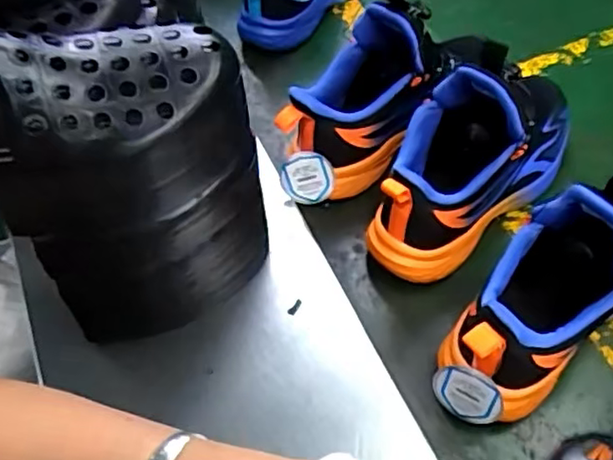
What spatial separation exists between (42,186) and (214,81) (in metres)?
0.117

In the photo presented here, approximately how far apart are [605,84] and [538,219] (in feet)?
1.010

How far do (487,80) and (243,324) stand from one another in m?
0.258

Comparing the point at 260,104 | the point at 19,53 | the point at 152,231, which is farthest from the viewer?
the point at 260,104

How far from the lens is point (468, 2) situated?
0.716m

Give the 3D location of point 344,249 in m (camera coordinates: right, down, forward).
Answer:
(0.033, 0.017, 0.538)

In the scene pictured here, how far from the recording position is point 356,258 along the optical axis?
20.81 inches

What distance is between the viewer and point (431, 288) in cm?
51.3

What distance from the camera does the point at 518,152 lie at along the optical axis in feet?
1.481

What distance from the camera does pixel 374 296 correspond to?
0.514m

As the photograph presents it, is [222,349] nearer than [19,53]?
No

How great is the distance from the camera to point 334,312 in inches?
19.01

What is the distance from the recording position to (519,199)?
0.532m

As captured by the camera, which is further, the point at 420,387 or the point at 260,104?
the point at 260,104

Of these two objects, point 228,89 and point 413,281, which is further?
point 413,281

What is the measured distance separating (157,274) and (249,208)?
0.267ft

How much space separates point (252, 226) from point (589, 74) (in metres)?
0.411

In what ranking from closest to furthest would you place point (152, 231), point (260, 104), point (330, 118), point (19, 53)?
point (19, 53) → point (152, 231) → point (330, 118) → point (260, 104)

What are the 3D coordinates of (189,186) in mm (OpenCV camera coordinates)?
(-74, -27, 393)

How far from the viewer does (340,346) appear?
468 mm

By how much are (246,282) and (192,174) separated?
138 millimetres

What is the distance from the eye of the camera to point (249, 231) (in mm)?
473

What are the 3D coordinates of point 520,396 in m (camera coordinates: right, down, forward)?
(0.146, 0.113, 0.418)
